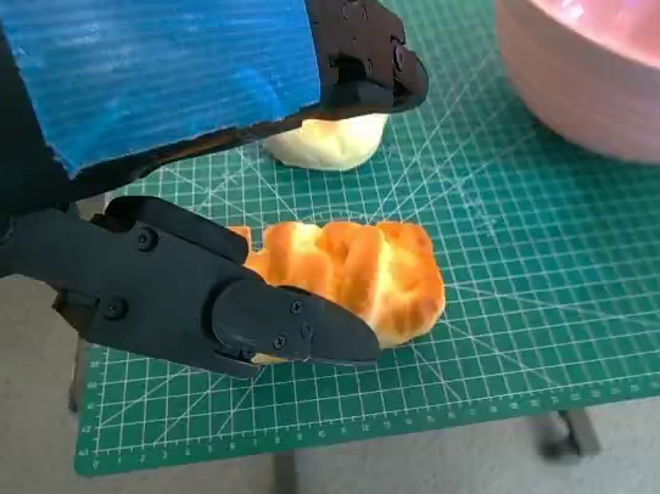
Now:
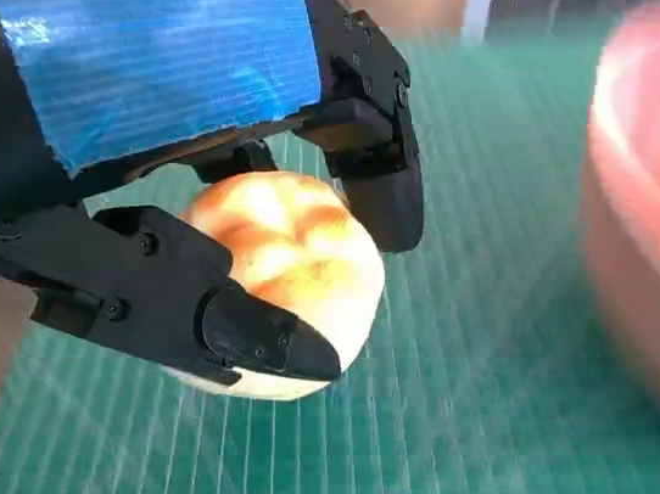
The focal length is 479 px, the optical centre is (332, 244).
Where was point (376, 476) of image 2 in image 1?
[375, 192]
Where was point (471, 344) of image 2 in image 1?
[429, 125]
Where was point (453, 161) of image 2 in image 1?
[412, 19]
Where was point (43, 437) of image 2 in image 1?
[152, 188]
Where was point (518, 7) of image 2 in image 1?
out of view
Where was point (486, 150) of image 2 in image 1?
[435, 11]
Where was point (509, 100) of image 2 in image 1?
out of view
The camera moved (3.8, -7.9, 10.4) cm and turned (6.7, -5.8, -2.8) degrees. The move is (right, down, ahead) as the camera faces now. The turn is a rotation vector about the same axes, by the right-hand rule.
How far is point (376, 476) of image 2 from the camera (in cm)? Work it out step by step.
Same point in image 1: (375, 192)
Lens distortion: small
Without the rotation = (375, 192) rotated by (-6.7, 5.8, 2.8) degrees = (425, 251)
Parallax in y = 251 − 476 = -225 px
Pixels from centre = 251 − 244 = 7 px
Depth = (focal length × move down − pixels from centre × move ahead) / parallax = (479 × (-7.9) − 7 × 10.4) / (-225) = (-3784.1 − 72.8) / (-225) = -3856.9 / (-225) = 17.1 cm
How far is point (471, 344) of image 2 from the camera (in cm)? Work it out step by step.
Same point in image 1: (429, 125)
Lens distortion: small
Without the rotation = (429, 125) rotated by (-6.7, 5.8, 2.8) degrees = (482, 187)
Parallax in y = 187 − 344 = -157 px
Pixels from centre = 187 − 244 = -57 px
Depth = (focal length × move down − pixels from centre × move ahead) / parallax = (479 × (-7.9) − (-57) × 10.4) / (-157) = (-3784.1 − (-592.8)) / (-157) = -3191.3 / (-157) = 20.3 cm
